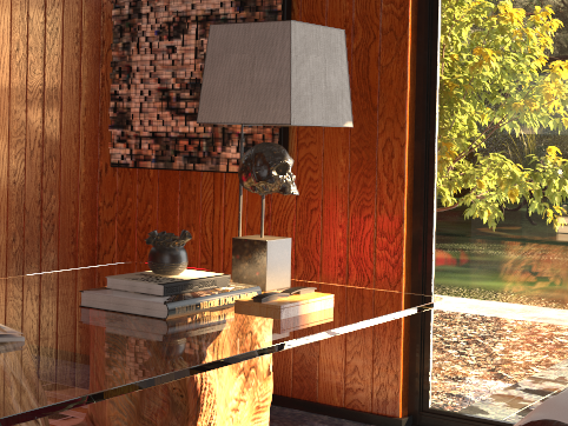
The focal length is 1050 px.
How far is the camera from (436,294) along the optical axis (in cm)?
384

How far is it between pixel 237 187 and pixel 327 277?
54 centimetres

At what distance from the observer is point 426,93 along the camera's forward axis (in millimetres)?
3805

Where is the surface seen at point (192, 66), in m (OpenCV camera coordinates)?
(-0.37, -0.60, 4.25)

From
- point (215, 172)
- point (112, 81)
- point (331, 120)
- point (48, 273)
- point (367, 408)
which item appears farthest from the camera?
point (112, 81)

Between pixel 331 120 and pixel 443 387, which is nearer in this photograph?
pixel 331 120

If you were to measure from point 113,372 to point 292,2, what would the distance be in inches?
96.3

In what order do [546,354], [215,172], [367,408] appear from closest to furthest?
1. [546,354]
2. [367,408]
3. [215,172]

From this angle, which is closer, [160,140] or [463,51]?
[463,51]

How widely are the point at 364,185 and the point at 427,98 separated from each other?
1.31 ft

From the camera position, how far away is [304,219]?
4061 millimetres

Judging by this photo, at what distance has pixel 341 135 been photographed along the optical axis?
395cm

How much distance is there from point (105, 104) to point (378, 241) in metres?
1.49

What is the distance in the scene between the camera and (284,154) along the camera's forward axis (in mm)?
2886

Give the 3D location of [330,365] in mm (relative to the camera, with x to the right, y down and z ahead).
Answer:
(178, 580, 4025)

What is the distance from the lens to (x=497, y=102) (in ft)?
12.0

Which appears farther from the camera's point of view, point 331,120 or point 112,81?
point 112,81

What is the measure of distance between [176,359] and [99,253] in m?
2.76

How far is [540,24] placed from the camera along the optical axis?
3.56m

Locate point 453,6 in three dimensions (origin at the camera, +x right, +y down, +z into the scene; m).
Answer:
(0.61, -0.75, 3.74)

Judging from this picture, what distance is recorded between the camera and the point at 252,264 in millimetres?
2897

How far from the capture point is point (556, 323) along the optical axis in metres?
3.59

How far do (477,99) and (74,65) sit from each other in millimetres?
1952
